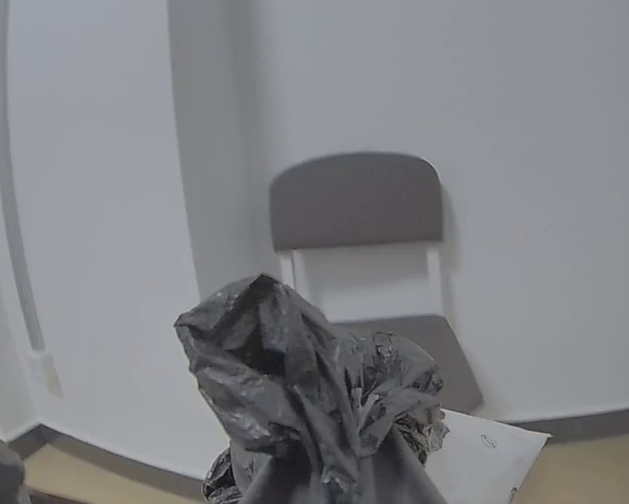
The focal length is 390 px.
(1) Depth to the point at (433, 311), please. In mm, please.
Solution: 867mm.
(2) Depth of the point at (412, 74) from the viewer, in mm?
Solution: 805mm.
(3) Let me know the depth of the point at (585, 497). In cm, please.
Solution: 69.1cm.
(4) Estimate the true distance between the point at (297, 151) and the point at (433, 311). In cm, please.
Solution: 49.9cm.
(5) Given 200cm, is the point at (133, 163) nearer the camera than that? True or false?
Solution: True.
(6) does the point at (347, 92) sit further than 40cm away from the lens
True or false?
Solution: True.
